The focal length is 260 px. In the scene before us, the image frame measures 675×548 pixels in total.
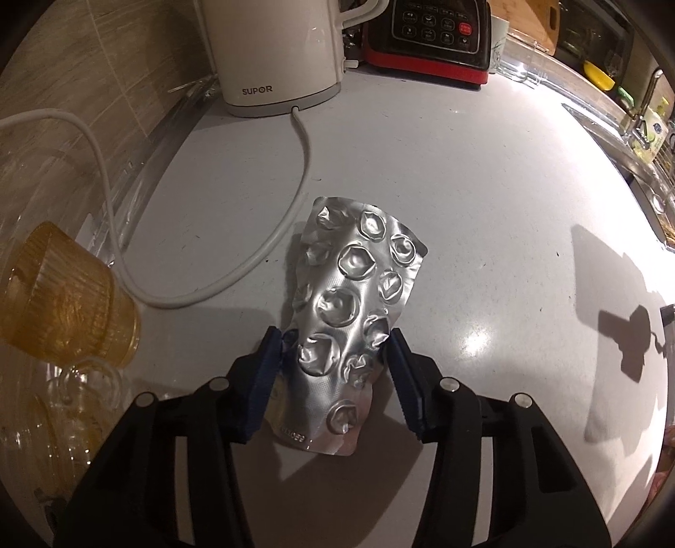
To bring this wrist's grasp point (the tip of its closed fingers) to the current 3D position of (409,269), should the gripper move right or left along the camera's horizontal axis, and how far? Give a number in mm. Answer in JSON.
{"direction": "right", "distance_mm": 38}

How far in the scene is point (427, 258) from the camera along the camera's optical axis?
0.149 m

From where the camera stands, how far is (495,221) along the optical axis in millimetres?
159

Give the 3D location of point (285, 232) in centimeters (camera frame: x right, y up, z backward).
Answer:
(-3.0, 2.7, -16.2)

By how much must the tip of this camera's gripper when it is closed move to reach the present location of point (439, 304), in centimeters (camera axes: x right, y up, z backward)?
(5.9, 1.9, -0.5)

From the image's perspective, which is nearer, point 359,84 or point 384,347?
point 384,347

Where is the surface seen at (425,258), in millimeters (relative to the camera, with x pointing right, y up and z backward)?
(55, 10, -148)

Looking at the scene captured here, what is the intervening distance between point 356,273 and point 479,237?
9.9 centimetres

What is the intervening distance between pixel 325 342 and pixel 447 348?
0.068 m

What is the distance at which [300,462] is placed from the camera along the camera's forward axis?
10.2cm

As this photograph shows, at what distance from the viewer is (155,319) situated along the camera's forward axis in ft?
0.454

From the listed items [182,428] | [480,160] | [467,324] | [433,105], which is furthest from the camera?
[433,105]

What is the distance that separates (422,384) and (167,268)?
6.69 inches

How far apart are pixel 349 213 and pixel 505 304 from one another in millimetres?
108

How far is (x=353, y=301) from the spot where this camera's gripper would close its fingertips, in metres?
0.033

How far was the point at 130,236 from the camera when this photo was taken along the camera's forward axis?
17.2cm

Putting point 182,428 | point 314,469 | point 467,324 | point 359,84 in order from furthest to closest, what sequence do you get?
point 359,84 > point 467,324 > point 314,469 > point 182,428

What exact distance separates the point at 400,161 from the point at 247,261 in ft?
0.456

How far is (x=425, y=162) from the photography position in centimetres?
18.8

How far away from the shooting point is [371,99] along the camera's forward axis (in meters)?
0.242

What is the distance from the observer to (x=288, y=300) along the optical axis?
0.140 metres

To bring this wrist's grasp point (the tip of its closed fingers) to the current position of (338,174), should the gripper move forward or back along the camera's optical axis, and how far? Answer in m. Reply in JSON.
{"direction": "forward", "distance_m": 0.054}

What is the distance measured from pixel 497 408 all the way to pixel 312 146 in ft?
0.704

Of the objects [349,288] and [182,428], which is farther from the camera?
[349,288]

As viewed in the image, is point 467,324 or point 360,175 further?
point 360,175

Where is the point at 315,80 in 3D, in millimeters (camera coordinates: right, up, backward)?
(-18, 201, -213)

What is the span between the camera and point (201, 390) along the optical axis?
70mm
